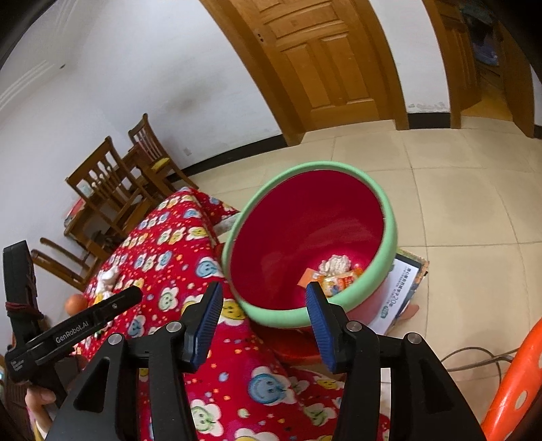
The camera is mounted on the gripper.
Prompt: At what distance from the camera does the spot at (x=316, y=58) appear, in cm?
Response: The spot at (x=316, y=58) sits about 109.7 centimeters away.

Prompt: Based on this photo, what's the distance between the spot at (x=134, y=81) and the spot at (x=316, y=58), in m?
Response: About 1.731 meters, straight-line.

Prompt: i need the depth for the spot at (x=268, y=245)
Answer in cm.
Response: Approximately 38.4 centimeters.

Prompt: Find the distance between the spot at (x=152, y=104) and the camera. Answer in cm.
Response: Roughly 160.0 centimeters.

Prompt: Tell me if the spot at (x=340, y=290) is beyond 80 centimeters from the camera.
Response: no

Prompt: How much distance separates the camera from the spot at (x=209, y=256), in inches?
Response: Approximately 10.4 inches.

